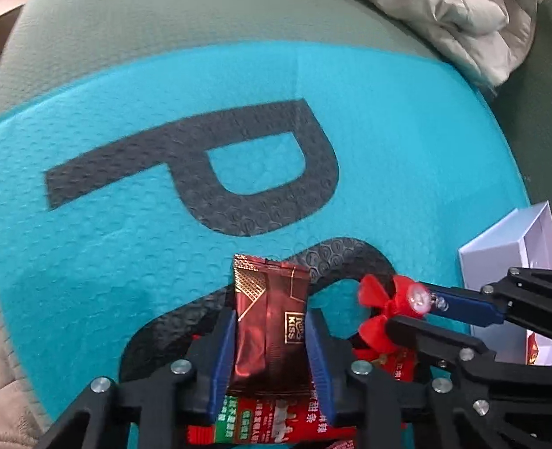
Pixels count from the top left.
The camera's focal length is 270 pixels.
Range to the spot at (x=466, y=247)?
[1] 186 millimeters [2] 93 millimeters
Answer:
1
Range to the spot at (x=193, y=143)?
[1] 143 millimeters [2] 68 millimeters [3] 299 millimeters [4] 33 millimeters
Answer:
1
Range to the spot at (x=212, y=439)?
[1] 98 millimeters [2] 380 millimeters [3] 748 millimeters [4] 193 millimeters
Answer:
1
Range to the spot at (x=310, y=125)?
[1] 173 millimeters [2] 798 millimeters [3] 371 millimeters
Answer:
1
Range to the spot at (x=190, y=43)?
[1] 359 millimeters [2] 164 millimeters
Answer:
2
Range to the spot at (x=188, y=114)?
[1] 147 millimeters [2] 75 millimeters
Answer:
1
